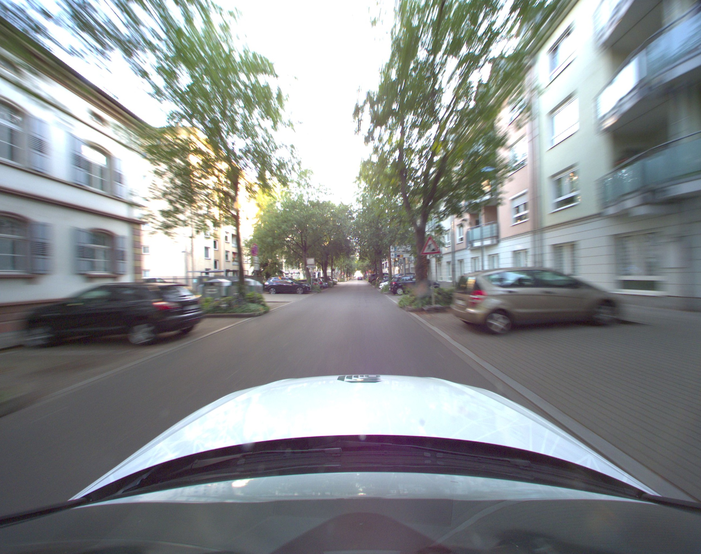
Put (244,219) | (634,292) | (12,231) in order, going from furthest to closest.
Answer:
(244,219) > (12,231) > (634,292)

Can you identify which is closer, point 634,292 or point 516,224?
point 634,292

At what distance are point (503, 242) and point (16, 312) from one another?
21.4m

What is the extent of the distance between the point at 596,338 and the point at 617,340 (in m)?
0.29

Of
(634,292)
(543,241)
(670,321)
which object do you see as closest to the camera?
(670,321)

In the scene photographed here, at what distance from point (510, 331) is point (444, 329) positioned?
1566 millimetres

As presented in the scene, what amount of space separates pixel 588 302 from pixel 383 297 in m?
13.1

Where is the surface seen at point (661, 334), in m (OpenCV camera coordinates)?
(5.76, 1.09, 4.93)

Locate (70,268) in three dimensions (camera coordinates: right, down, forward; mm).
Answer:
(-11034, -270, 10164)

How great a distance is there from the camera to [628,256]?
876 cm

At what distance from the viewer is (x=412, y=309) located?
436 inches

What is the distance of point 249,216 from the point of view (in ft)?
44.0

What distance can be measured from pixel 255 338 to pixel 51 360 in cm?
403

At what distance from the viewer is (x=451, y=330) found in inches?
277

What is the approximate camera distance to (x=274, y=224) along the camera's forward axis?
2186 cm

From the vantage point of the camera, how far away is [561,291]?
20.6 ft

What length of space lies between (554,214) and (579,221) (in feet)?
4.84

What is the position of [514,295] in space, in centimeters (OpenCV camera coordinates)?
(384, 48, 635)

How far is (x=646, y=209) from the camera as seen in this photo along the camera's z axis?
728cm

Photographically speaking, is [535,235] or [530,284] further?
[535,235]

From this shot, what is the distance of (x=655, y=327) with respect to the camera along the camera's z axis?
17.6 ft

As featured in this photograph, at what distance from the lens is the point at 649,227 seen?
26.2 feet

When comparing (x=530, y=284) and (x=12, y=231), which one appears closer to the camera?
(x=530, y=284)
